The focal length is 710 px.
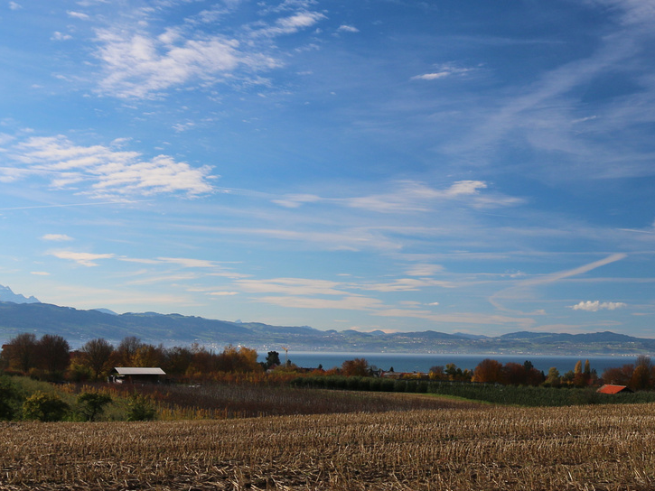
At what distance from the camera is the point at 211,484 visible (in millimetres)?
15093

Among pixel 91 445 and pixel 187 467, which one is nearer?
pixel 187 467

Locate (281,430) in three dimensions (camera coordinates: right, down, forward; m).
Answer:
(-1.63, 7.11, 26.96)

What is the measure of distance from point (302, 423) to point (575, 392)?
47344 millimetres

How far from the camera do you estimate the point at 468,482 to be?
44.6 feet

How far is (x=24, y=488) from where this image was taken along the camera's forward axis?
15374mm

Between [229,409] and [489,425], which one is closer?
[489,425]

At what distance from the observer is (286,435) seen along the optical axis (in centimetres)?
2449

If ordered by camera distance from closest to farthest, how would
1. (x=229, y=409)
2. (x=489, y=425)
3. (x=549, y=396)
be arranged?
(x=489, y=425), (x=229, y=409), (x=549, y=396)

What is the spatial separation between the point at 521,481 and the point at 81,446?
14.4m

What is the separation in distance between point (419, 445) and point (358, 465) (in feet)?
13.1

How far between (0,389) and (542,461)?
39563mm

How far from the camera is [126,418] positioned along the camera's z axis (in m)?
43.6

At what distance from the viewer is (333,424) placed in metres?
29.5

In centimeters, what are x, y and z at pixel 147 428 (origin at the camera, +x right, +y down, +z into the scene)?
(-745, 790, 3088)

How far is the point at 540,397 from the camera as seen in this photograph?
222 ft

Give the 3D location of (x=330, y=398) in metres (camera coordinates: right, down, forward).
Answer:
(0.47, 13.40, 60.71)

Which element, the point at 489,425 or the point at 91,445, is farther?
the point at 489,425

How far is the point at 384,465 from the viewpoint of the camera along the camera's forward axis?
56.3 ft

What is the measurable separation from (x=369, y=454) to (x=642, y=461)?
7.10m

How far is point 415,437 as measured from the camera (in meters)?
23.8

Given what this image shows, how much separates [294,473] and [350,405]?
126 feet

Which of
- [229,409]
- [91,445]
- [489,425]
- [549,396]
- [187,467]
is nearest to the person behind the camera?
[187,467]
